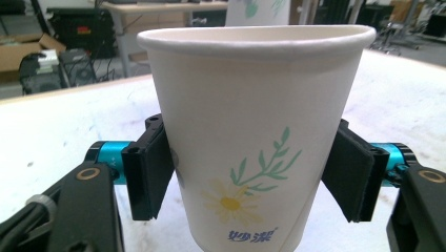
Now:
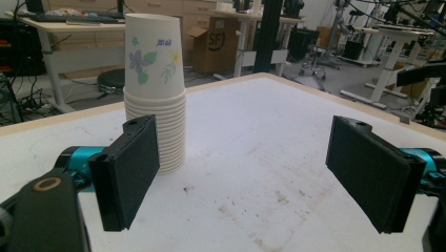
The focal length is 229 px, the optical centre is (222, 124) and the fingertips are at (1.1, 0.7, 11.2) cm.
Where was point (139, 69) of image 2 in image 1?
[248, 0]
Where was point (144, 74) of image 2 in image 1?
[254, 5]
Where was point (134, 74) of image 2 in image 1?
[241, 6]
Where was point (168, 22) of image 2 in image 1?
out of view
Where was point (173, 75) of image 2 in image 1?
[282, 7]
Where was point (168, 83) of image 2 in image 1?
[276, 18]
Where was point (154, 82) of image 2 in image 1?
[262, 15]
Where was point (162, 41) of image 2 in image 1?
out of view
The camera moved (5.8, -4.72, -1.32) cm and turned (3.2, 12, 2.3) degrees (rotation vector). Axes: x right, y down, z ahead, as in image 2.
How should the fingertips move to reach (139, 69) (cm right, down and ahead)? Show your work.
Match in image 1: (248, 0)
Lens distortion: small
Without the rotation = (248, 0) rotated by (-3.2, -12, -2.3) degrees = (195, 16)
Disparity in x = 195 - 139 = 56 px
Pixels from centre = 195 - 222 = -27 px
Depth = (focal length * move right - pixels from centre * move ahead) / disparity = (229 * 5.8 - (-27) * (-1.32)) / 56 = (1328.2 - 35.64) / 56 = 1292.56 / 56 = 23.1 cm
Right of the camera = (x - centre x) * depth / focal length = (139 - 222) * 23.1 / 229 = -8.4 cm
Down from the camera = (y - centre y) * depth / focal length = (69 - 124) * 23.1 / 229 = -5.5 cm
Offset = (right, down, depth) - fingertips = (-8.4, -5.5, 23.1) - (1.1, 0.7, 11.2) = (-9.5, -6.2, 11.9) cm
Would the fingertips close on that exact spot? no
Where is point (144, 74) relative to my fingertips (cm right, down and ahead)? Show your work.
Match in image 1: (254, 5)
Lens distortion: small
Without the rotation = (254, 5) rotated by (-3.2, -12, -2.3) degrees = (201, 21)
Disparity in x = 201 - 144 = 57 px
Pixels from centre = 201 - 222 = -21 px
Depth = (focal length * move right - pixels from centre * move ahead) / disparity = (229 * 5.8 - (-21) * (-1.32)) / 57 = (1328.2 - 27.72) / 57 = 1300.48 / 57 = 22.8 cm
Right of the camera = (x - centre x) * depth / focal length = (144 - 222) * 22.8 / 229 = -7.8 cm
Down from the camera = (y - centre y) * depth / focal length = (74 - 124) * 22.8 / 229 = -5.0 cm
Offset = (right, down, depth) - fingertips = (-7.8, -5.0, 22.8) - (1.1, 0.7, 11.2) = (-8.9, -5.7, 11.6) cm
Would the fingertips close on that exact spot? no
